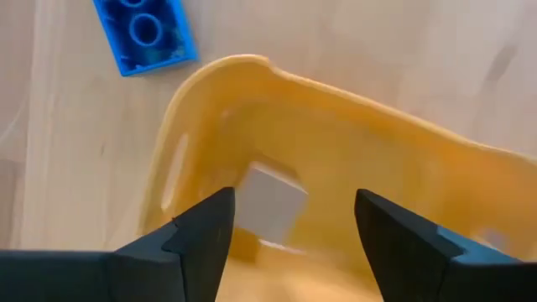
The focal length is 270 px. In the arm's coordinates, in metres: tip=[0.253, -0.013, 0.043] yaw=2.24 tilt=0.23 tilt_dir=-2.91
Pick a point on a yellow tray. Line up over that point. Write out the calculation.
Yellow tray: pixel (352, 143)
Spot straight below the gripper: (286, 185)
Offset right in the image ~ 0.042 m
Offset up in the image ~ 0.018 m
Image right, in the arm's axes = (cos(yaw), sin(yaw)) = (cos(2.24), sin(2.24)) = (-0.620, 0.784)
Image up, in the arm's axes = (-sin(yaw), cos(yaw)) = (-0.784, -0.620)
Move = offset right * image right + offset up * image up = 0.042 * (-0.620, 0.784) + 0.018 * (-0.784, -0.620) = (-0.040, 0.022) m
Goal = tip + move = (0.253, -0.013) + (-0.040, 0.022) = (0.213, 0.009) m
Distance to move = sqrt((-0.040)**2 + 0.022**2) = 0.046 m
Lined up before the move (within 0.02 m)? 0.046 >= 0.02, so no
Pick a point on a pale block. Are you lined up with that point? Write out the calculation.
Pale block: pixel (270, 201)
Spot straight below the gripper: (286, 185)
Offset right in the image ~ -0.009 m
Offset up in the image ~ -0.008 m
Image right, in the arm's axes = (cos(yaw), sin(yaw)) = (cos(2.24), sin(2.24)) = (-0.620, 0.784)
Image up, in the arm's axes = (-sin(yaw), cos(yaw)) = (-0.784, -0.620)
Move = offset right * image right + offset up * image up = -0.009 * (-0.620, 0.784) + (-0.008) * (-0.784, -0.620) = (0.012, -0.002) m
Goal = tip + move = (0.253, -0.013) + (0.012, -0.002) = (0.265, -0.015) m
Distance to move = sqrt(0.012**2 + (-0.002)**2) = 0.012 m
Lined up (within 0.02 m)? 0.012 < 0.02, so yes
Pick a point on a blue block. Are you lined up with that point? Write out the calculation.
Blue block: pixel (144, 33)
Spot straight below the gripper: (286, 185)
Offset right in the image ~ -0.066 m
Offset up in the image ~ 0.073 m
Image right, in the arm's axes = (cos(yaw), sin(yaw)) = (cos(2.24), sin(2.24)) = (-0.620, 0.784)
Image up, in the arm's axes = (-sin(yaw), cos(yaw)) = (-0.784, -0.620)
Move = offset right * image right + offset up * image up = -0.066 * (-0.620, 0.784) + 0.073 * (-0.784, -0.620) = (-0.016, -0.097) m
Goal = tip + move = (0.253, -0.013) + (-0.016, -0.097) = (0.237, -0.110) m
Distance to move = sqrt((-0.016)**2 + (-0.097)**2) = 0.098 m
Lined up (within 0.02 m)? 0.098 >= 0.02, so no
